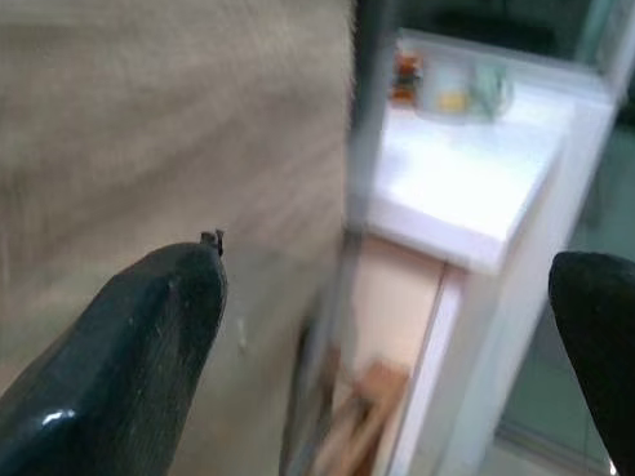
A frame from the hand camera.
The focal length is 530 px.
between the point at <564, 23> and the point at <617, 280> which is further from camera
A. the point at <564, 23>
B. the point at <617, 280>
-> A.
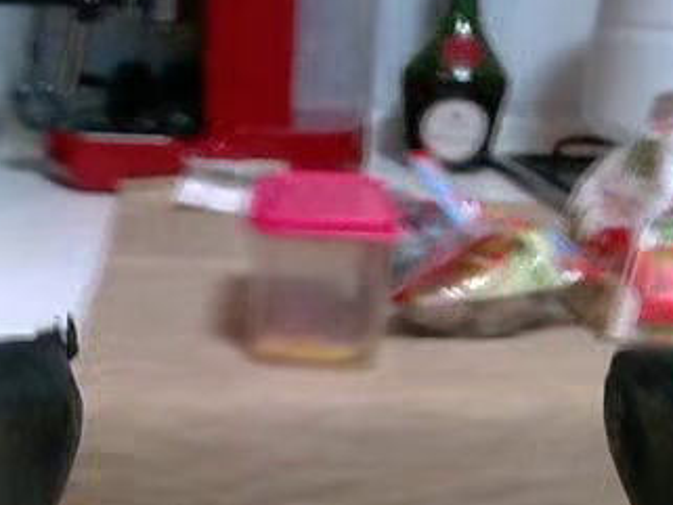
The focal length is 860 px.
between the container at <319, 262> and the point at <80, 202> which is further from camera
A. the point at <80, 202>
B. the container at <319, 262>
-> A.
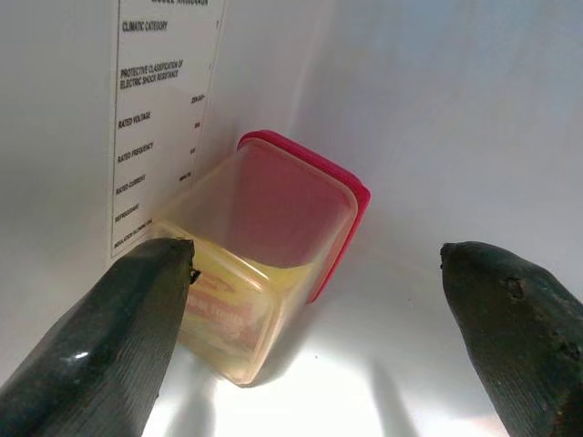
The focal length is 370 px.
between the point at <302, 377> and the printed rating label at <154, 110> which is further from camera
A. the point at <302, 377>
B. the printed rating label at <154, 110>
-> A.
